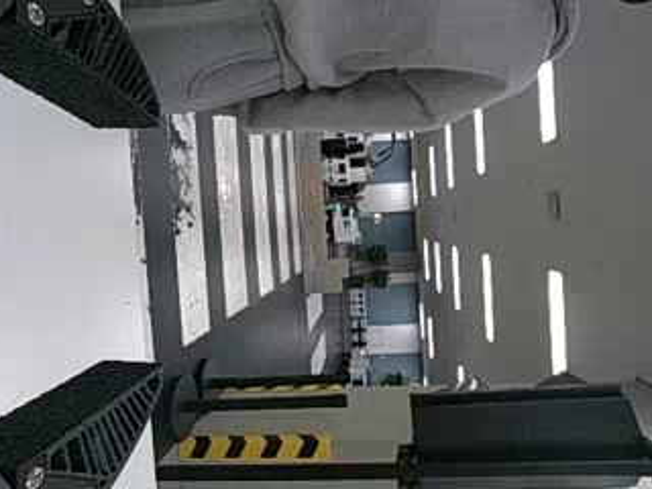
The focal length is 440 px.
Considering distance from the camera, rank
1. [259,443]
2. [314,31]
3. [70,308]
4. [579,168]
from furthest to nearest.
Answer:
[579,168], [259,443], [314,31], [70,308]

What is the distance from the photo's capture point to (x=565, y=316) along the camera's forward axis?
12.484ft

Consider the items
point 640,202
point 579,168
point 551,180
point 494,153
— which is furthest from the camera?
point 494,153

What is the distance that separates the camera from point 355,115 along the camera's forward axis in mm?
794

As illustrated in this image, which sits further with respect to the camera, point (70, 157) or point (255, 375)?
point (255, 375)

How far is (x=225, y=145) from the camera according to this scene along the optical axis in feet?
10.936

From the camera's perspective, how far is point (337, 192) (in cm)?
1009.8

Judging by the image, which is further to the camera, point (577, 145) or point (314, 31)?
point (577, 145)

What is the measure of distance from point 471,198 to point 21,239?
7.118 m

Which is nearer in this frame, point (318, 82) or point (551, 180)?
point (318, 82)

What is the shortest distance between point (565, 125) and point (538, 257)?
1331 millimetres

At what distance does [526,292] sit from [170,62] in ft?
15.637

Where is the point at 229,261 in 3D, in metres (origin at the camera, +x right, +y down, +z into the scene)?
(-0.720, 0.128, 3.294)

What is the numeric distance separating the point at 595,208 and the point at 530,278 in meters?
1.523

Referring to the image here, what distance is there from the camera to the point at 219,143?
3196 mm

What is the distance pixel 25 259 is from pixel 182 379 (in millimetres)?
2071

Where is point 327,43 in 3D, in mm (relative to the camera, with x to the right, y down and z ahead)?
(1, -316, 693)

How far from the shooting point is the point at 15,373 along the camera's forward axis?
38.6 centimetres

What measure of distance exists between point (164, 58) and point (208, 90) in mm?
84

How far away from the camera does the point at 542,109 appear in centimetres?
397.3

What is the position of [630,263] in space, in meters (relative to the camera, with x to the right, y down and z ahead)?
(1.945, 0.123, 2.810)

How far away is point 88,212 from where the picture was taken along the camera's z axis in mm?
500

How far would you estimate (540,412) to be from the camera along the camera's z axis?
147.3 cm
